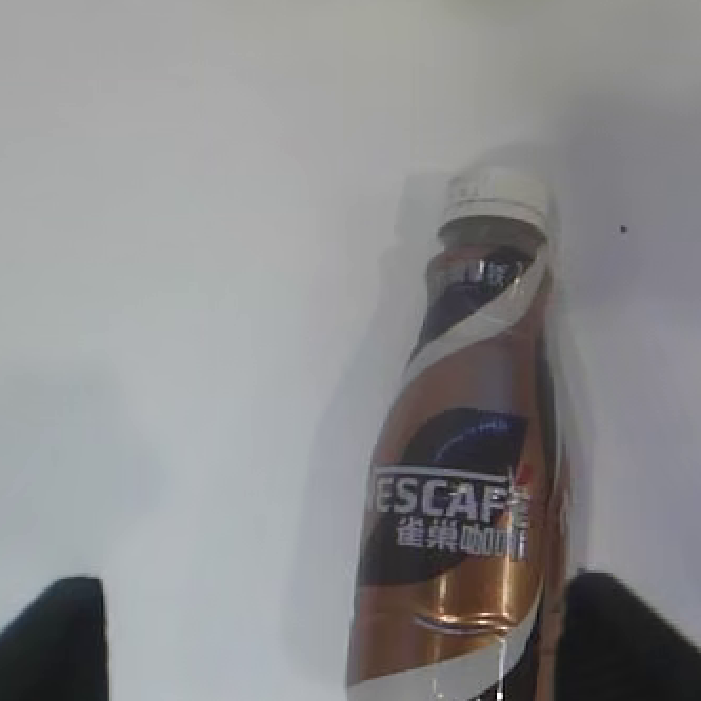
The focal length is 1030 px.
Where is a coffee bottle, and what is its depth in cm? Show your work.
Position in the image: (462, 516)
Endpoints: (374, 445), (567, 464)
Size in the image = sqrt((567 - 374)^2 + (464 - 445)^2) = 194 px
Real size: about 5.4 cm
Depth = focal length * real size / size in the image = 1030 * 5.4 / 194 = 28.7 cm
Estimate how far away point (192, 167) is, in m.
0.358
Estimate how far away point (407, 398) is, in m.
0.293
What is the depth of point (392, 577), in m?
0.275
